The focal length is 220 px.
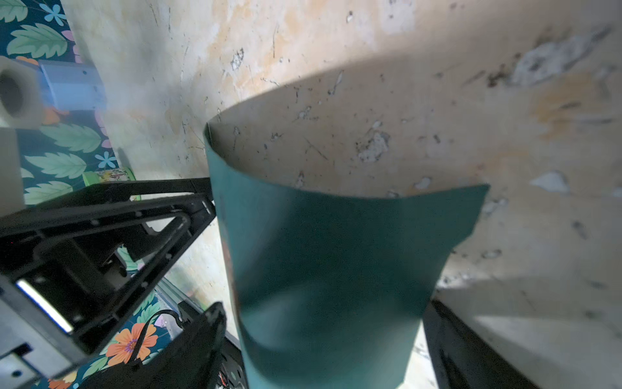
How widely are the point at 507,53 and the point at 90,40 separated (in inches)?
18.82

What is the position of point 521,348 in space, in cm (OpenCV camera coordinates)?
(7.1, 5.2, 7.6)

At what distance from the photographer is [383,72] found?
3.19 inches

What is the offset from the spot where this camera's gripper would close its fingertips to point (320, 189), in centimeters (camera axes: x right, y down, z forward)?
(0.0, -5.1, 1.8)

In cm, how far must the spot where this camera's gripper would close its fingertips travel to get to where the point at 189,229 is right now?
8.2

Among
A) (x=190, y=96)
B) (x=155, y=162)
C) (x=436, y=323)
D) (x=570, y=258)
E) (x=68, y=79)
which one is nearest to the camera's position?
(x=570, y=258)

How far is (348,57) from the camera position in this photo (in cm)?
8.7

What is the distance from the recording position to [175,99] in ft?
0.621

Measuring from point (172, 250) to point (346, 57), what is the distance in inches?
4.74

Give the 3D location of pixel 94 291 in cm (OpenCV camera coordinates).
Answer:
(-9.8, 4.1, 9.4)

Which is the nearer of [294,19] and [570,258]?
[570,258]

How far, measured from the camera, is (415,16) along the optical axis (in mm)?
71

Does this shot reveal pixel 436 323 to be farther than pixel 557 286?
Yes

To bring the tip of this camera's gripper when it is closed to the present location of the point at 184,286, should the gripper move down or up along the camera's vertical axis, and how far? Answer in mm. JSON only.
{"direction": "down", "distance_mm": 87}

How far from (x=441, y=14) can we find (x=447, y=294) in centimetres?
9.3

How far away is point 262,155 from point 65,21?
0.552 m

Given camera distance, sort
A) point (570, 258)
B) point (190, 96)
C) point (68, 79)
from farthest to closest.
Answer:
1. point (68, 79)
2. point (190, 96)
3. point (570, 258)

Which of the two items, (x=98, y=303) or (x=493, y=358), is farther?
(x=98, y=303)

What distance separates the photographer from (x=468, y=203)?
7.3cm

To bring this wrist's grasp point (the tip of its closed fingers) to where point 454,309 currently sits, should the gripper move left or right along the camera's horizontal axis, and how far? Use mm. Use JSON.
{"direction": "right", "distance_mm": 53}

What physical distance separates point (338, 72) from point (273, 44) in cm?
4.1

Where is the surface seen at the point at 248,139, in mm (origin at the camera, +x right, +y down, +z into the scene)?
(-45, -30, 140)

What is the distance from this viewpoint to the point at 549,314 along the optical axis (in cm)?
6.9

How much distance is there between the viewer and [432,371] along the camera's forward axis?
0.101 metres

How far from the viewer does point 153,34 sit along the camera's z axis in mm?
183

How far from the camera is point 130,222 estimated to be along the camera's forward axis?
4.22 inches
